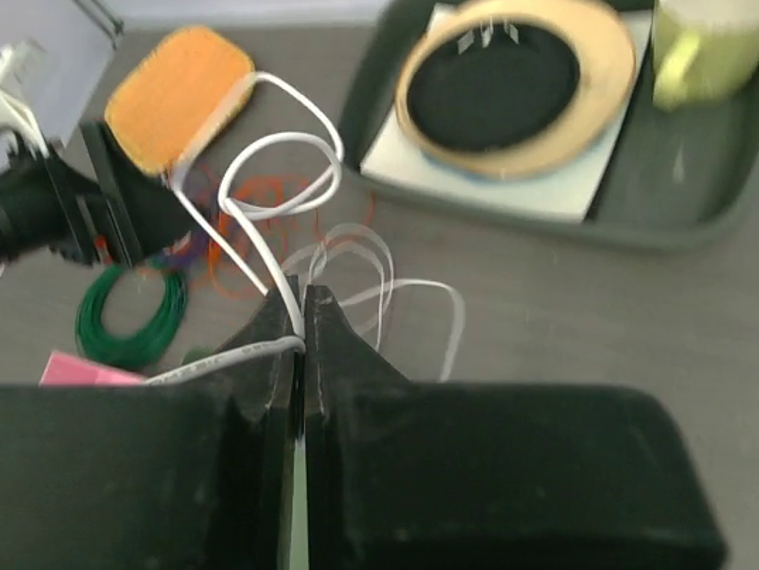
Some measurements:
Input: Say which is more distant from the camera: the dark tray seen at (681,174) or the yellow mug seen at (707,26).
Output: the dark tray
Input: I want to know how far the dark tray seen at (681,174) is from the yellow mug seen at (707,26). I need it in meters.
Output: 0.121m
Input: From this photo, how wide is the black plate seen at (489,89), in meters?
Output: 0.145m
